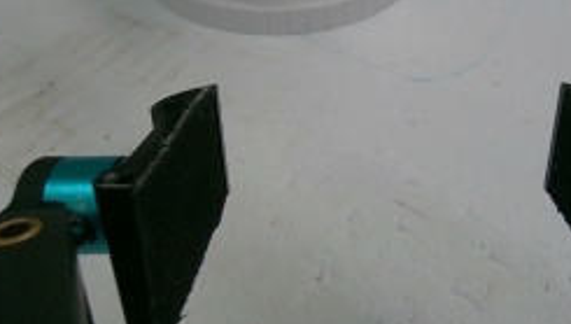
Query: Looking at this photo, what's the depth of the spot at (113,99)?
Result: I'd say 23.8 cm.
Query: Which is more close to camera, the spot at (504,64) or the spot at (182,243)?
Result: The spot at (182,243) is closer to the camera.
Query: Compare the spot at (175,10) with the spot at (15,162): which one is closer to the camera?
Result: The spot at (15,162) is in front.
Query: how about the spot at (327,43), is it farther than 19 cm from the camera
Return a boolean.
Result: true
Query: Determine whether the spot at (185,50) is located at a distance greater than 40 cm from the camera. Return a boolean.
Result: false
Query: Find the distance between the spot at (185,50) and the spot at (327,43).
Result: Approximately 7.1 cm.
Query: How far would I have to move to get from the spot at (15,162) to the spot at (182,243) in a straight line?
Result: Around 15.6 cm, point to point.
